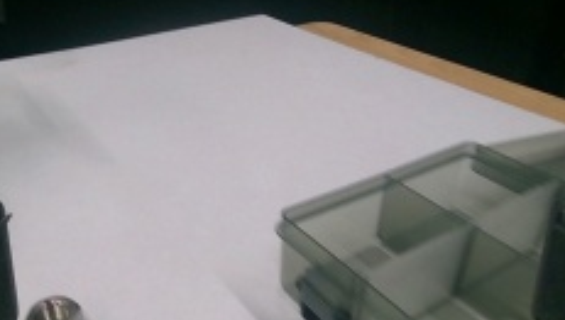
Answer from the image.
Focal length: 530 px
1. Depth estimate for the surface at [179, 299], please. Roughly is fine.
About 24cm from the camera.
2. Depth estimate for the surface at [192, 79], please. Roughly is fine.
About 47cm from the camera.
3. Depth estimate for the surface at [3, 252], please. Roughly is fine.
About 8cm from the camera.
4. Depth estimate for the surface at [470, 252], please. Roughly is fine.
About 23cm from the camera.
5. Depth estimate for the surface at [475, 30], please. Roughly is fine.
About 149cm from the camera.
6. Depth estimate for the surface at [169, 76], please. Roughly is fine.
About 47cm from the camera.
